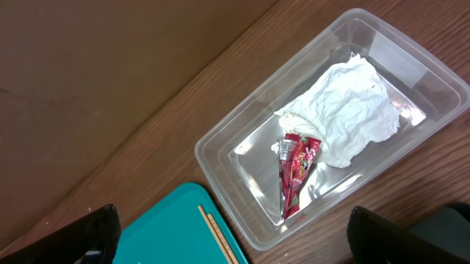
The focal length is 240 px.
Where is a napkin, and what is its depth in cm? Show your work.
Position in the image: (345, 113)
Edge pixels: (316, 82), (363, 149)
Size in pixels = sqrt((363 - 316)^2 + (149 - 82)^2) = 82 px
Physical size: about 13.3 cm
Distance from the camera = focal length * physical size / size in pixels = 240 * 13.3 / 82 = 38.9 cm
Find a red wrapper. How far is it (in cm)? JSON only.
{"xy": [295, 172], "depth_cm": 36.0}
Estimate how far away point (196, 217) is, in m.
0.466
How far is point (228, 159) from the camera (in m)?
0.465
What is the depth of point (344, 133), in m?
0.367
